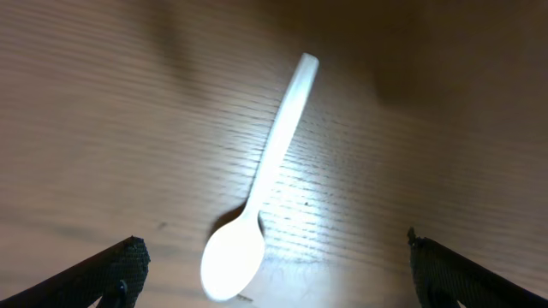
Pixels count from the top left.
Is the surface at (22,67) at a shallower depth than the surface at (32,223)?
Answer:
yes
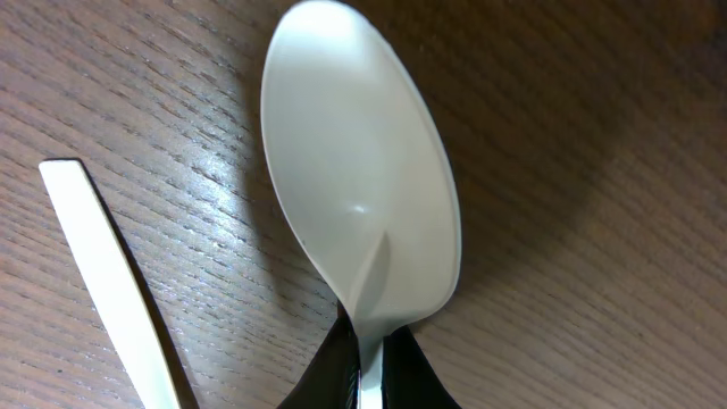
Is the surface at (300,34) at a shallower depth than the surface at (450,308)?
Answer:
yes
